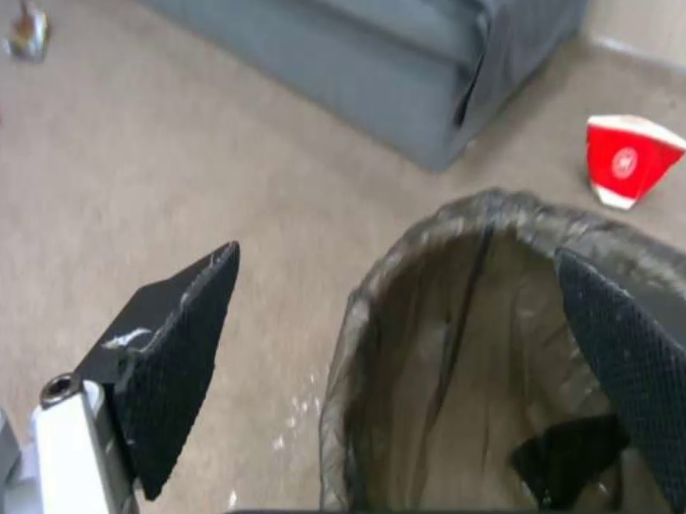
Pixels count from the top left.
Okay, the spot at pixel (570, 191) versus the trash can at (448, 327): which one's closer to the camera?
trash can at (448, 327)
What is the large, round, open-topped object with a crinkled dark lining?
It is a trash can lined with a plastic bag.
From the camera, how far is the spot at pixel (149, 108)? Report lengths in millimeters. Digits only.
798
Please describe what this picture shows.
A gripper's two dark fingers are positioned over a carpeted floor and a lined trash can, with a red and white paper container and a piece of grey upholstered furniture nearby.
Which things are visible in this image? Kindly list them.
Trash can, paper container, grey upholstered furniture, gripper fingers, carpet
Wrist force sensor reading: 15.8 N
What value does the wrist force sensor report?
15.8 N
